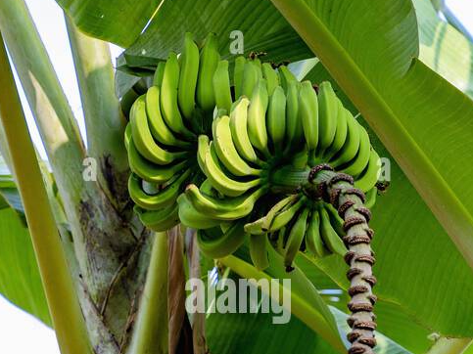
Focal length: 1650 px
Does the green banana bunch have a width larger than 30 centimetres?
Yes.
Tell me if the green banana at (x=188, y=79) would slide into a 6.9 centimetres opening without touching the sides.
Yes.
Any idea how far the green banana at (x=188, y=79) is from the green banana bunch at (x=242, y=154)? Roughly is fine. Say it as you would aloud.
Twenty-eight centimetres.
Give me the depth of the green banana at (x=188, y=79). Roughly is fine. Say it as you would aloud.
Two hundred eighty-two centimetres.
